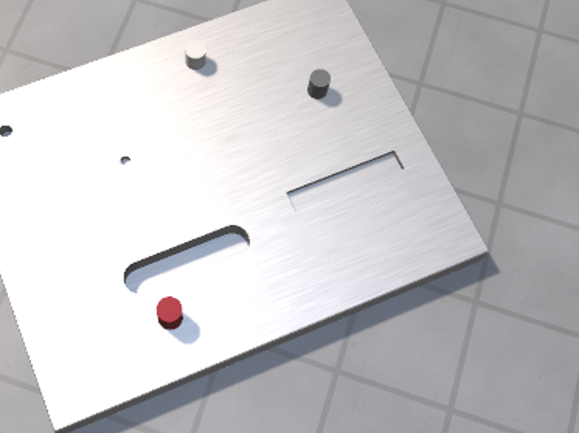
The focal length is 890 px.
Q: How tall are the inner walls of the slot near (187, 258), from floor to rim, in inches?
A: 0.4in.
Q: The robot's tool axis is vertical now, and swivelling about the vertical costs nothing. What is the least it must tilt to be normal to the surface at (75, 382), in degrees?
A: 0°.
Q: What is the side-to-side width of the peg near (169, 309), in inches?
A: 0.4in.
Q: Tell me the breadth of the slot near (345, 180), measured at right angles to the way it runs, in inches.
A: 0.4in.
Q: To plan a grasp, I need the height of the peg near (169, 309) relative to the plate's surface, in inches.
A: 0.6in.
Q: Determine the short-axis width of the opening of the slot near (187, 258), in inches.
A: 0.6in.
